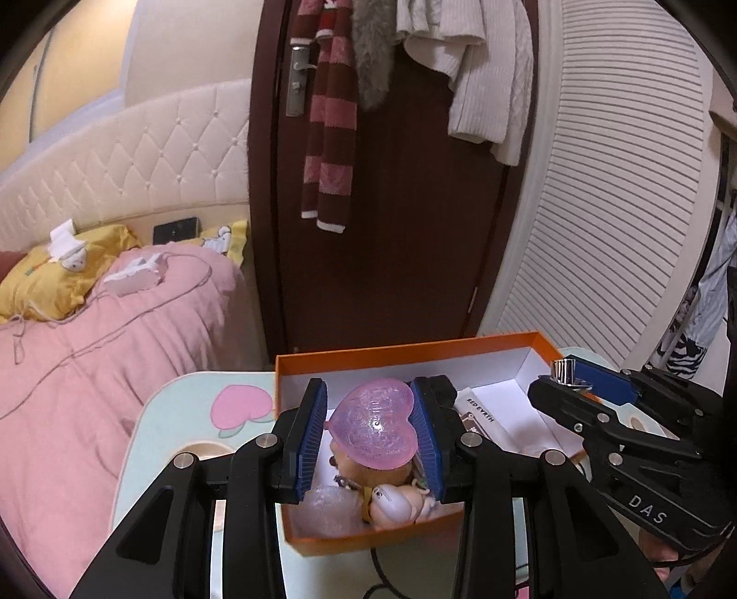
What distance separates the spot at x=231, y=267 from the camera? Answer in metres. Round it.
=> The spot at x=231, y=267 sits about 0.59 metres away.
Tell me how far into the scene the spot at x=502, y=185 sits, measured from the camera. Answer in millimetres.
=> I'd say 734 millimetres.
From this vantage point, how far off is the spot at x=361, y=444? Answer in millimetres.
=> It's roughly 108 millimetres from the lens.
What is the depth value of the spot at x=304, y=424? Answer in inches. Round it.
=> Estimated at 3 inches.
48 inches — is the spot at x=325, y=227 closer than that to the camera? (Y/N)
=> Y
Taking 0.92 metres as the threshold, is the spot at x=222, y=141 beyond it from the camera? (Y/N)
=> N
